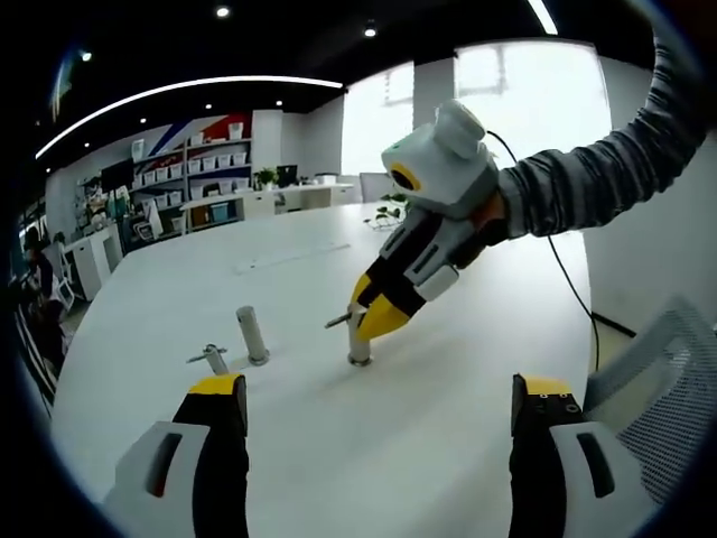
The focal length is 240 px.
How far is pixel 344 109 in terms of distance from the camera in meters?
3.887

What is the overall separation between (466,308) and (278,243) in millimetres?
511

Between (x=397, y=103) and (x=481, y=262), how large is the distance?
354.9cm

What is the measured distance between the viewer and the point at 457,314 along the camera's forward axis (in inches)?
12.86

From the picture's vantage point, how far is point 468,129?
4.85 inches

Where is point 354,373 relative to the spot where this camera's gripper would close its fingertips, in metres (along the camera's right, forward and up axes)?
(-0.022, 0.110, -0.043)

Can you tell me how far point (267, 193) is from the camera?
254.7 centimetres

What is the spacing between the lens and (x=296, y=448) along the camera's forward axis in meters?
0.143

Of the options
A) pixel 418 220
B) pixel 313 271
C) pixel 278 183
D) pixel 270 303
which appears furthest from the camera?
pixel 278 183

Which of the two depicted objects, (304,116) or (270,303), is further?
(304,116)

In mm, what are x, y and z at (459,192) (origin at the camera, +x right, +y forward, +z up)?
(59, 146, 55)

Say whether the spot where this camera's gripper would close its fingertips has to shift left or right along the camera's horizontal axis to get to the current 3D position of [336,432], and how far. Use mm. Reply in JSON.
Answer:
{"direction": "left", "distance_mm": 33}

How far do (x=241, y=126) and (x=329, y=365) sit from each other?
562.5 cm

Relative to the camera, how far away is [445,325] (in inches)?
11.94

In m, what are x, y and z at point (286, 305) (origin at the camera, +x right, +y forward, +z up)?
(-0.130, 0.338, -0.047)

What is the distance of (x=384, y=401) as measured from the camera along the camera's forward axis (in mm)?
194

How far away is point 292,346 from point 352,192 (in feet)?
11.242

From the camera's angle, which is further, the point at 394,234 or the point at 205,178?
the point at 205,178

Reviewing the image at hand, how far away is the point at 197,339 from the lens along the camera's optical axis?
0.244 m

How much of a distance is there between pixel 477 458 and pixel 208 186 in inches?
216.83

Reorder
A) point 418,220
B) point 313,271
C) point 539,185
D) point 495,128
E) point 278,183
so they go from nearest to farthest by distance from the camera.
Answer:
point 539,185
point 418,220
point 313,271
point 495,128
point 278,183

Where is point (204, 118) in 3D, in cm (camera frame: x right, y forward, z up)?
(-381.3, 345.1, 353.4)

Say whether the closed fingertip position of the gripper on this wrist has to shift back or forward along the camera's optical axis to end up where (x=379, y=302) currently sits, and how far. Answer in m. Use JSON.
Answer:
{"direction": "forward", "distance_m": 0.074}

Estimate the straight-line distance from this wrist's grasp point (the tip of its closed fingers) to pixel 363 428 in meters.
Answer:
0.088

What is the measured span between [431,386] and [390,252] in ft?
0.447

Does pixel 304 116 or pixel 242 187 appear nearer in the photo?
pixel 242 187

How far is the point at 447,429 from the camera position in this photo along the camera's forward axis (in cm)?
16.3
